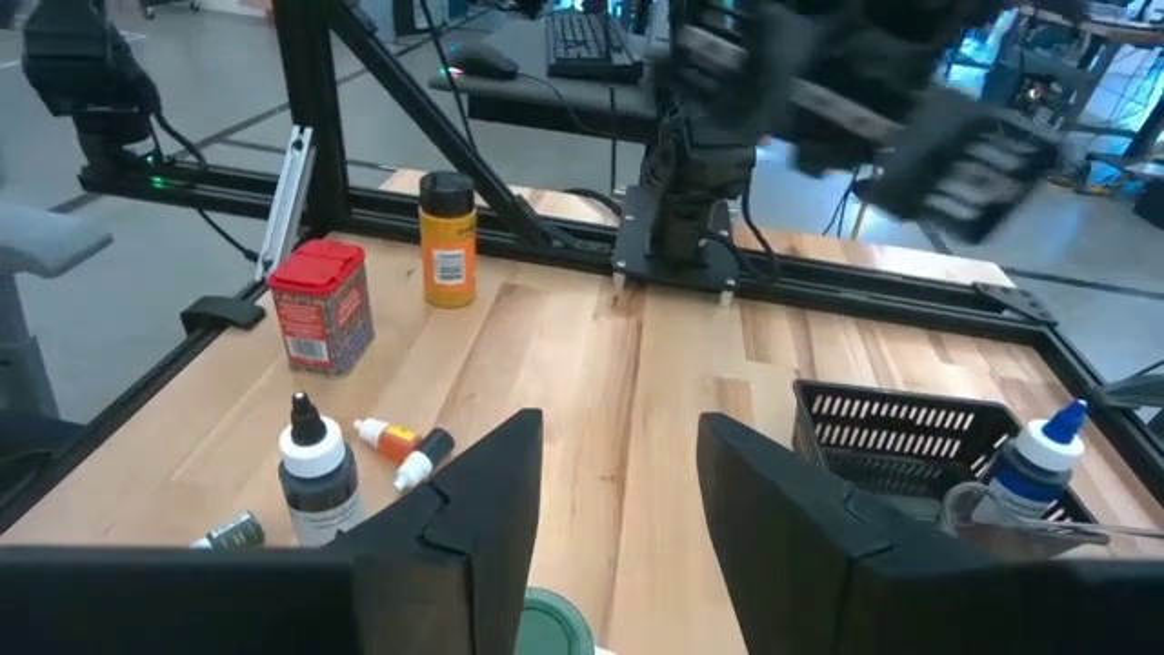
Q1. For a two-finger grasp, how wide is the red box? [centimetres]
A1. 6.5

Q2. The length of the red box is what? [centimetres]
A2. 9.9

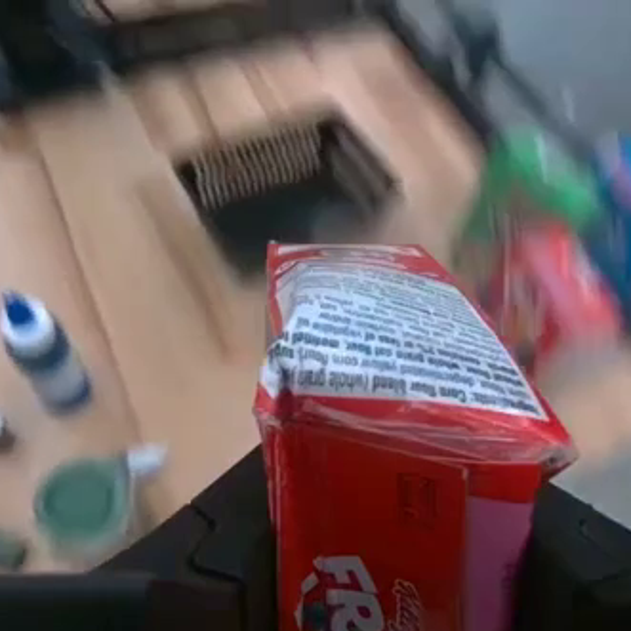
Q3. For a two-finger grasp, how wide is the bottle at x=33, y=334? [centimetres]
A3. 3.2

